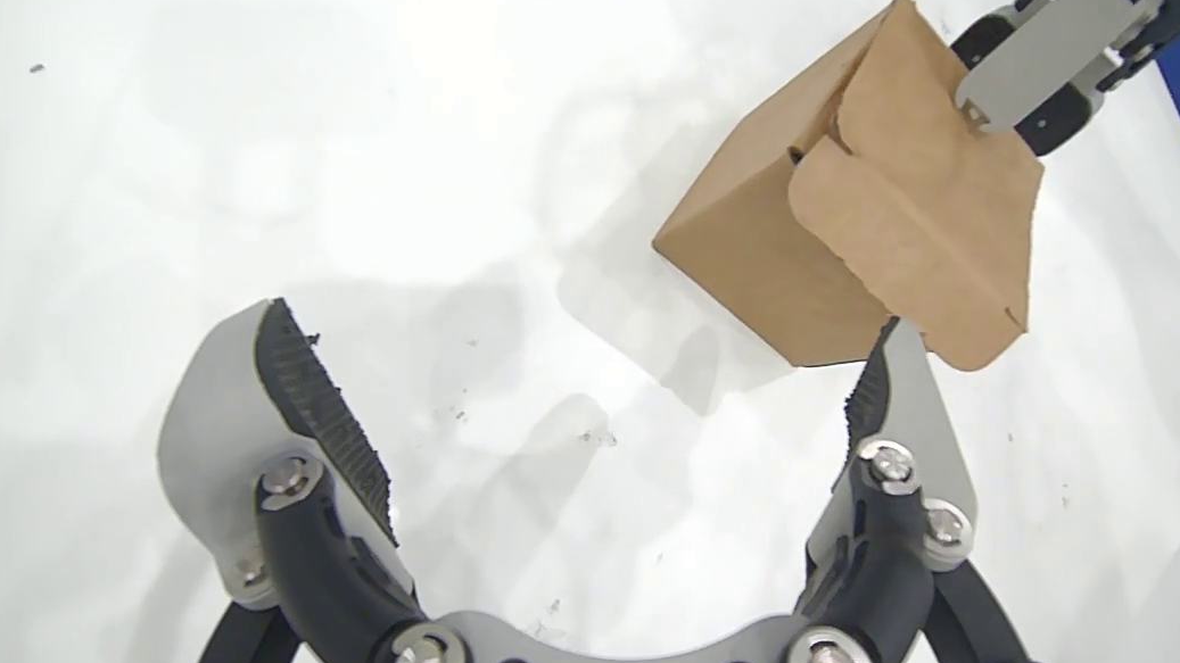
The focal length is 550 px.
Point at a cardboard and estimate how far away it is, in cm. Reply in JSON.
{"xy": [852, 201], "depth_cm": 13.4}
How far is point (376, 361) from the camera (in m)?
0.161
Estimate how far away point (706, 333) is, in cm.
20.9
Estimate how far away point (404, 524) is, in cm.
15.5
